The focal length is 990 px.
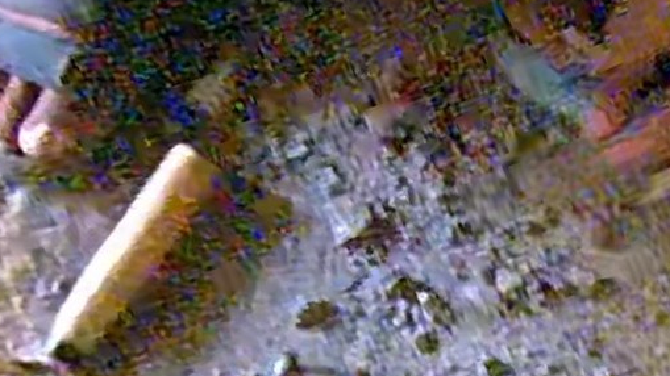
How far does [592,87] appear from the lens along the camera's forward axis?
0.599 meters

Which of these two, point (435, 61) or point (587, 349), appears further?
point (435, 61)

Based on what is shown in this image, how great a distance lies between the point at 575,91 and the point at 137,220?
27.4cm

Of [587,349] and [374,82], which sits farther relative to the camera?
[374,82]

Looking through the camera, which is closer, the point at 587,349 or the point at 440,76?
the point at 587,349

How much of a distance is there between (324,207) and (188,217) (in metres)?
0.079

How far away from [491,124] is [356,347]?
0.529 ft

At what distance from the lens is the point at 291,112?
632 millimetres

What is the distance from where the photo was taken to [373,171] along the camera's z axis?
619mm

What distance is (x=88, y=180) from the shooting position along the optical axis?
60.6cm

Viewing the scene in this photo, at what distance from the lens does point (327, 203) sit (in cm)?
61.3

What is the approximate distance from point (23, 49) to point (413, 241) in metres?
0.250

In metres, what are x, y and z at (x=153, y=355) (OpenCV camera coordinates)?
(-0.100, 0.095, 0.587)

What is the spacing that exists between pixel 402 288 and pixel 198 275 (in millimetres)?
119

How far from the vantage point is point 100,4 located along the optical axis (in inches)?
24.07

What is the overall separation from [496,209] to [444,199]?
1.30 inches

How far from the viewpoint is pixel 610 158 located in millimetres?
592

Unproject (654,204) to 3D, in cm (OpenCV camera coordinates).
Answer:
(19.5, 1.0, 58.3)

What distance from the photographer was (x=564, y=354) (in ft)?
1.844

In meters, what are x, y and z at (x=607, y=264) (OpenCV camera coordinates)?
(0.163, 0.047, 0.578)

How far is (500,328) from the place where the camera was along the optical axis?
57.3cm
